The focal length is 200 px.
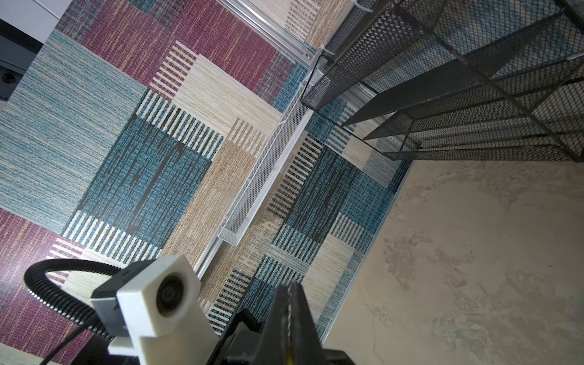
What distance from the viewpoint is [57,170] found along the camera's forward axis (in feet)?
1.594

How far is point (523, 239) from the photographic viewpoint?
315 millimetres

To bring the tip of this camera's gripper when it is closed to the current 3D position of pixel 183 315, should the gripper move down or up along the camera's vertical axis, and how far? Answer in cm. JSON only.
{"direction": "down", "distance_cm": 2.5}

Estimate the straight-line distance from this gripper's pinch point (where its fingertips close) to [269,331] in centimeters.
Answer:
2.9

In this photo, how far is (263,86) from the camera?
22.71 inches

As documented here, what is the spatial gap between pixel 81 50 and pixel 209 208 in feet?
1.496

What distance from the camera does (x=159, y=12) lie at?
511 mm

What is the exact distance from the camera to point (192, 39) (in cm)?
53.0

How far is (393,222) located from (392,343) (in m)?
0.262

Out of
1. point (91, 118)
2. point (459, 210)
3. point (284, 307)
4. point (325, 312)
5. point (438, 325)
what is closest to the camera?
point (284, 307)

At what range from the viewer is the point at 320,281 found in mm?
648

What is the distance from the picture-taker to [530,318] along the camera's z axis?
272 millimetres

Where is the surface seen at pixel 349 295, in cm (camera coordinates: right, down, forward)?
(16.9, 30.0, 57.3)

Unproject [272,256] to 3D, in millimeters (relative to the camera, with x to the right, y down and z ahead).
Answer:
(-50, 213, 612)

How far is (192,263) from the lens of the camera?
1.855ft

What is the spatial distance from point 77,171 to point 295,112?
1.787ft

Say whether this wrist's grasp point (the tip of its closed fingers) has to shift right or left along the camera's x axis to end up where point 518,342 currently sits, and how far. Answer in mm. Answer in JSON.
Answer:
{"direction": "right", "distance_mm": 304}

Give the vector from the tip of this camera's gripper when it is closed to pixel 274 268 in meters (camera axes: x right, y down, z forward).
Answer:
(-0.041, 0.197, 0.522)

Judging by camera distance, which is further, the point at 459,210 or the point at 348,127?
the point at 348,127

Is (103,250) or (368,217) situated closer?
(103,250)

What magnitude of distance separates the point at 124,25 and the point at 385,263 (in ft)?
2.772

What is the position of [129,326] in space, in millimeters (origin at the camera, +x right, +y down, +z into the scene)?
(-82, 70, 105)

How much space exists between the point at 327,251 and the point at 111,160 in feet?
2.073

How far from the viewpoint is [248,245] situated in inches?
23.49

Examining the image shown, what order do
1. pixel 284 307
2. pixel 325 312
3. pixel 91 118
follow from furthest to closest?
pixel 325 312, pixel 91 118, pixel 284 307

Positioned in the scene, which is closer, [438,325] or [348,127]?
[438,325]

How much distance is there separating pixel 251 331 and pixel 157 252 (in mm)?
498
